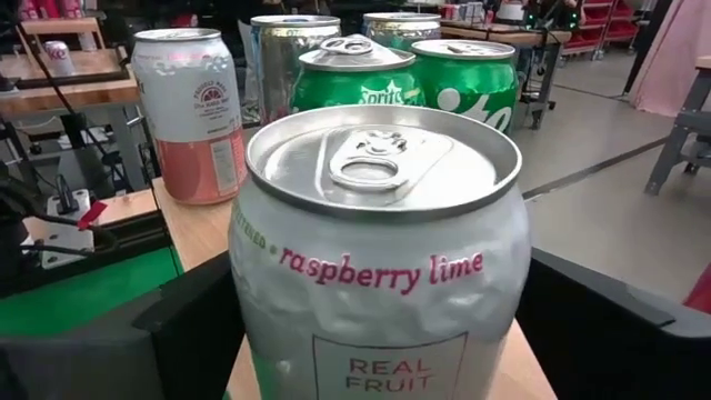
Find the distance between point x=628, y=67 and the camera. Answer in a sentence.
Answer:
The depth is 198.7 inches.
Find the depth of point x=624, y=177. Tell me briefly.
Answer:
96.0 inches.
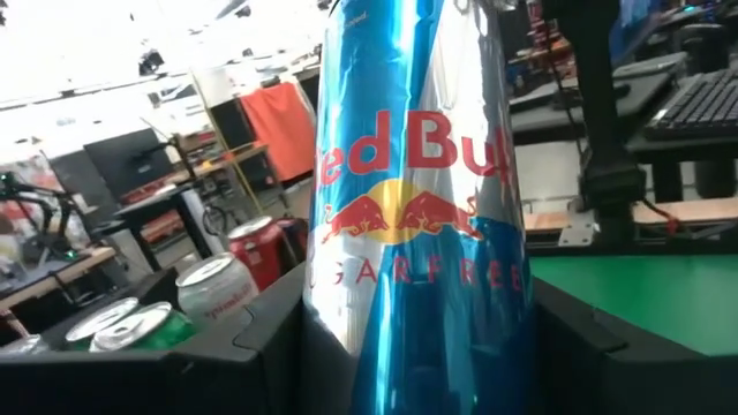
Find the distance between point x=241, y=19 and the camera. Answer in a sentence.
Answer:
The depth is 181.3 inches.
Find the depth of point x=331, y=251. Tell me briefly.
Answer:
3.0 inches.
